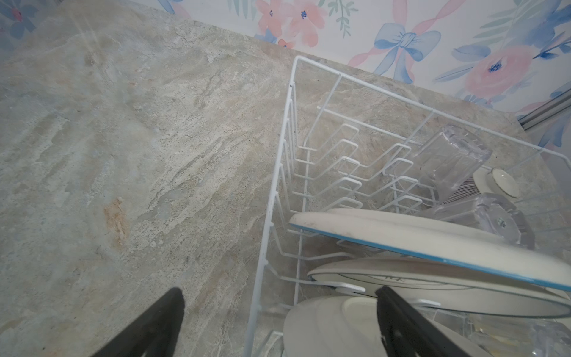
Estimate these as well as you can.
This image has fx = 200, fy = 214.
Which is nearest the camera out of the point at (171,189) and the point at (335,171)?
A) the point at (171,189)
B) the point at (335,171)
A
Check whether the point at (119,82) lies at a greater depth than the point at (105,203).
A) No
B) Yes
B
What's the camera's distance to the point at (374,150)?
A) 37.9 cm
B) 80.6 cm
A
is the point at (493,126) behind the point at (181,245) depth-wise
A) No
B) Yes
B
